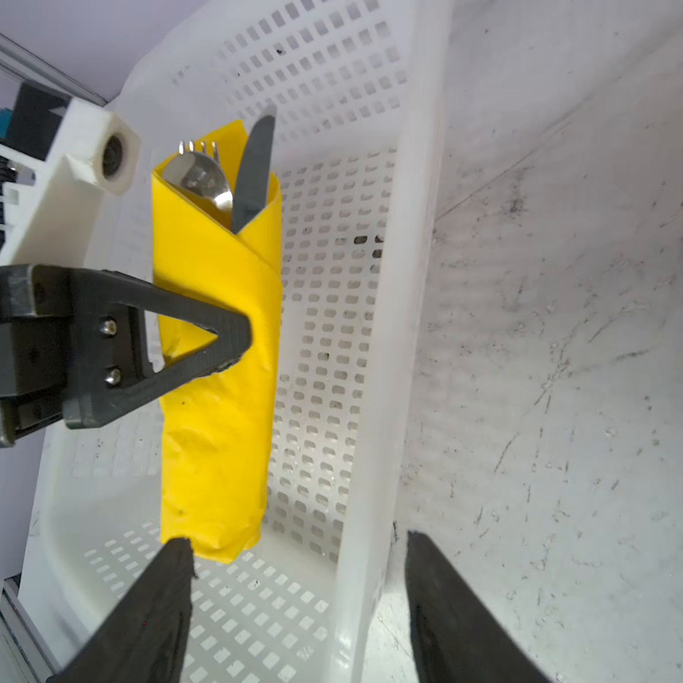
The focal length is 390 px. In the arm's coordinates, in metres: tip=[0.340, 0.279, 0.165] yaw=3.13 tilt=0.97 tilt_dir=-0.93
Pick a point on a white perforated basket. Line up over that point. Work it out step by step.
White perforated basket: pixel (347, 61)
Going straight down, the gripper lands at: (379, 524)
Error right in the image: about -0.026 m
Error up in the image: about 0.224 m
Image right, in the arm's axes = (cos(yaw), sin(yaw)) = (cos(3.13), sin(3.13)) = (-1.000, 0.012)
Image up, in the arm's axes = (-sin(yaw), cos(yaw)) = (-0.012, -1.000)
Move = error right * image right + error up * image up = -0.026 * (-1.000, 0.012) + 0.224 * (-0.012, -1.000) = (0.023, -0.224) m
New position = tip + move = (0.340, 0.279) + (0.023, -0.224) = (0.363, 0.055) m
Distance to move = sqrt(0.023^2 + (-0.224)^2) = 0.225 m
Lined up before the move (within 0.02 m)? 0.225 >= 0.02, so no
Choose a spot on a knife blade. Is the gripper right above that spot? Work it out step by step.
Knife blade: pixel (251, 185)
Going straight down, the gripper lands at: (379, 524)
Error right in the image: about -0.050 m
Error up in the image: about 0.133 m
Image right, in the arm's axes = (cos(yaw), sin(yaw)) = (cos(3.13), sin(3.13)) = (-1.000, 0.012)
Image up, in the arm's axes = (-sin(yaw), cos(yaw)) = (-0.012, -1.000)
Move = error right * image right + error up * image up = -0.050 * (-1.000, 0.012) + 0.133 * (-0.012, -1.000) = (0.048, -0.134) m
New position = tip + move = (0.340, 0.279) + (0.048, -0.134) = (0.388, 0.145) m
Distance to move = sqrt(0.048^2 + (-0.134)^2) = 0.142 m
Lined up (within 0.02 m)? 0.142 >= 0.02, so no
